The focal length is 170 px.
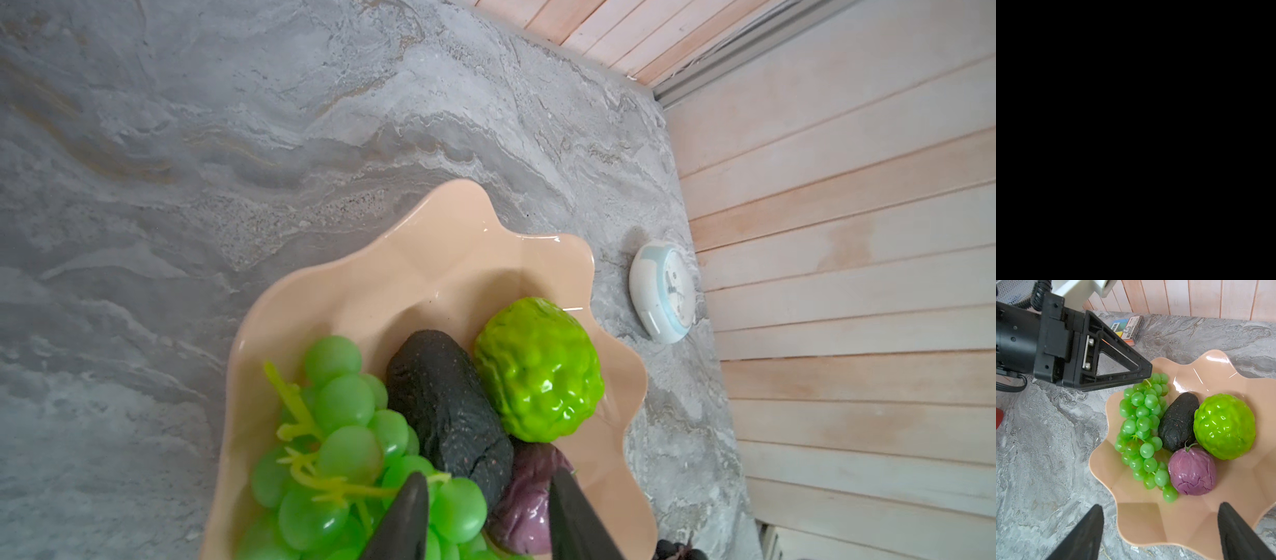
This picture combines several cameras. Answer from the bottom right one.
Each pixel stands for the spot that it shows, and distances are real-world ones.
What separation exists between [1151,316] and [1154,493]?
0.445 metres

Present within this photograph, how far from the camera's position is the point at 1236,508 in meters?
0.171

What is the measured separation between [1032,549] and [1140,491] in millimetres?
205

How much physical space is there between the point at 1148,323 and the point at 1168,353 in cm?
14.4

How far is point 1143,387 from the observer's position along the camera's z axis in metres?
0.250

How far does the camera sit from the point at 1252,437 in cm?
18.3

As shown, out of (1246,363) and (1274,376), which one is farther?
(1246,363)

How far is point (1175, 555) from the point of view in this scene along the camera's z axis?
20.9 centimetres

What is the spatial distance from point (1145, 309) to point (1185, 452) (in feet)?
1.573

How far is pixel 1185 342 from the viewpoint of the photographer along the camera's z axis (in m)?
0.373

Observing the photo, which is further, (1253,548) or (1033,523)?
(1033,523)

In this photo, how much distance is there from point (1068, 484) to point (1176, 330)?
0.389 metres

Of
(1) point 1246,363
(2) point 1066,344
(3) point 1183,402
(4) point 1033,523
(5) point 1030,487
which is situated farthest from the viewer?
(5) point 1030,487

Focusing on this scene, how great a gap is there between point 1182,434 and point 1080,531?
17.3 cm

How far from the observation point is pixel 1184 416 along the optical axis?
0.228 meters

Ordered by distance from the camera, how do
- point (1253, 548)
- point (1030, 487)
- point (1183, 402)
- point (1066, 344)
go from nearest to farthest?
point (1253, 548) < point (1066, 344) < point (1183, 402) < point (1030, 487)

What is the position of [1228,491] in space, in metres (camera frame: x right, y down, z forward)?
(0.112, 0.081, 0.192)

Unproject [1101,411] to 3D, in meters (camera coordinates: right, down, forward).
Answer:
(-0.069, -0.018, 0.376)

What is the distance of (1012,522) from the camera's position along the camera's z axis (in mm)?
336

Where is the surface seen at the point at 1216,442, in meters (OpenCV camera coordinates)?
(0.095, 0.025, 0.187)

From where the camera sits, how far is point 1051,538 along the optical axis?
291 mm

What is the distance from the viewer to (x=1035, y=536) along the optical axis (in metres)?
0.305

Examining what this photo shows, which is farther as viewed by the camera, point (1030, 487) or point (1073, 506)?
point (1030, 487)
